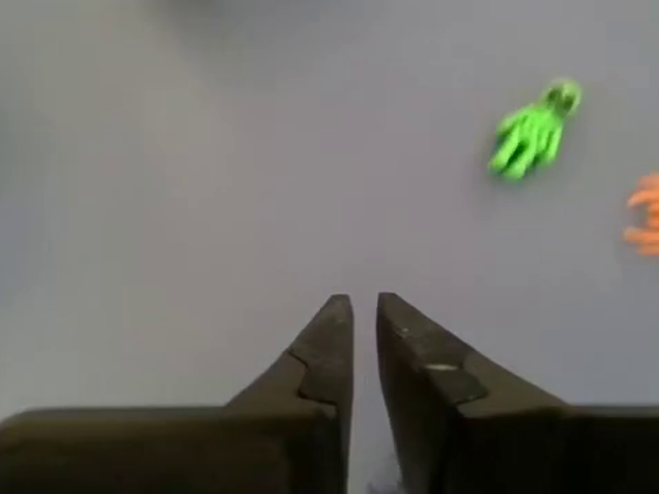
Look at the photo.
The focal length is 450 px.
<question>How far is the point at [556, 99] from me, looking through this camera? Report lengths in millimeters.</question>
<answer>145</answer>
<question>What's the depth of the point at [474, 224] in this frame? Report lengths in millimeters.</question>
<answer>147</answer>
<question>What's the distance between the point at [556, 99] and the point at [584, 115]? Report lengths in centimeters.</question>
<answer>1.4</answer>
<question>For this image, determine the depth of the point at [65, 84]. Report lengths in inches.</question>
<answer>6.7</answer>
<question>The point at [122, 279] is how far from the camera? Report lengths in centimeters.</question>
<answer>15.3</answer>
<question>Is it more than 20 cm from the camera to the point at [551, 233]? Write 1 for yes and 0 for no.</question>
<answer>0</answer>
